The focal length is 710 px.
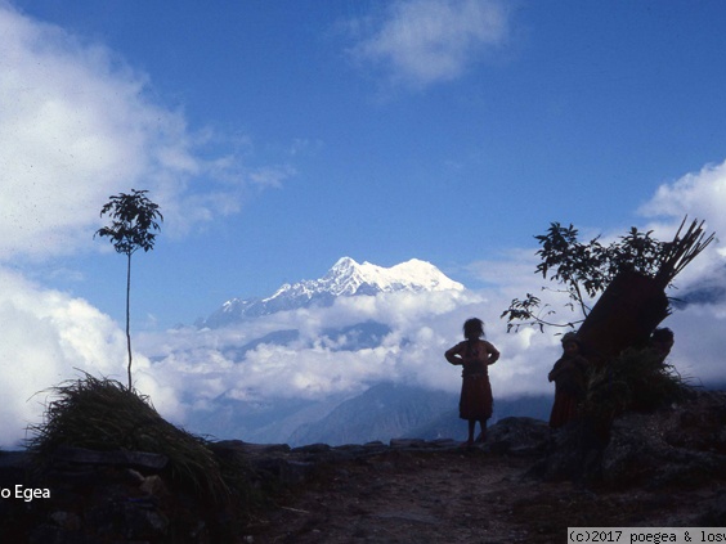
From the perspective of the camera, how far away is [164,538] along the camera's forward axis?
7.16m

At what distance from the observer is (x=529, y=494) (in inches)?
378

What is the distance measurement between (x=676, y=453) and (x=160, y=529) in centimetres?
621

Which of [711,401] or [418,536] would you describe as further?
[711,401]

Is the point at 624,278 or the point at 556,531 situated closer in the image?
the point at 556,531

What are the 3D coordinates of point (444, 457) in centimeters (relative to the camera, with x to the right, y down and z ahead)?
(152, 344, 1318)

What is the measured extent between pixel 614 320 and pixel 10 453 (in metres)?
8.83

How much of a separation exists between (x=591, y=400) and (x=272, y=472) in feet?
14.9

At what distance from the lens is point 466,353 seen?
13.4 m

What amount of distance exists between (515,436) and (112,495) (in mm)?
8918

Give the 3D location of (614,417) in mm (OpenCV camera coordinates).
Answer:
(3460, 2000, 9762)

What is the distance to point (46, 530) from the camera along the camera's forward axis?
6.81 meters

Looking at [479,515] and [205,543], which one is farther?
[479,515]

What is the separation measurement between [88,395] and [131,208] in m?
13.8

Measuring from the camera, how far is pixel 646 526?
702 centimetres

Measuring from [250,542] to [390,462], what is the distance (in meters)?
4.77

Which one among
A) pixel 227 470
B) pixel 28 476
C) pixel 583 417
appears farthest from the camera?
pixel 583 417

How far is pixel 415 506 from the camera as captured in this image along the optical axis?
945cm

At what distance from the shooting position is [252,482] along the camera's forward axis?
358 inches

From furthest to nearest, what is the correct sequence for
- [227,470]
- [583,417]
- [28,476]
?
[583,417]
[227,470]
[28,476]

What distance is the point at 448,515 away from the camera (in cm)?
893

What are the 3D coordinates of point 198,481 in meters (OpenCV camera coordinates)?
(-1.82, 2.33, 7.91)

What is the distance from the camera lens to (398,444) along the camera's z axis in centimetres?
1471
